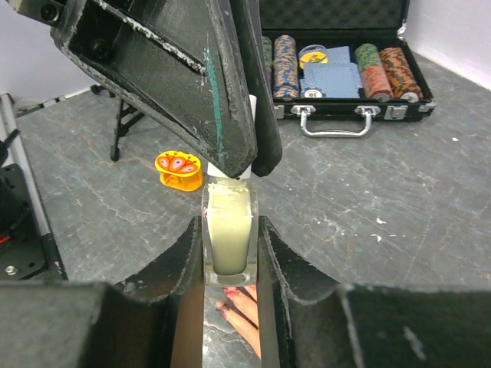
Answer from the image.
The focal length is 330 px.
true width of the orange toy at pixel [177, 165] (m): 0.064
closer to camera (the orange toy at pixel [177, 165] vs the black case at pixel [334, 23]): orange toy
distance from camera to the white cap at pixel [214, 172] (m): 0.122
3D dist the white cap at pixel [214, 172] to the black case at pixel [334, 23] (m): 0.623
